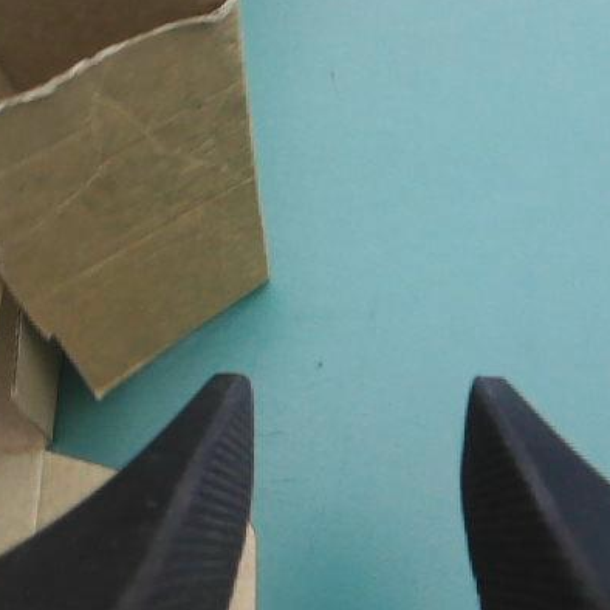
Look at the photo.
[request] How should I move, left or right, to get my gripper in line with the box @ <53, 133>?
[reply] Left
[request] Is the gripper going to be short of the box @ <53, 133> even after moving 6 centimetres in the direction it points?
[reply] Yes
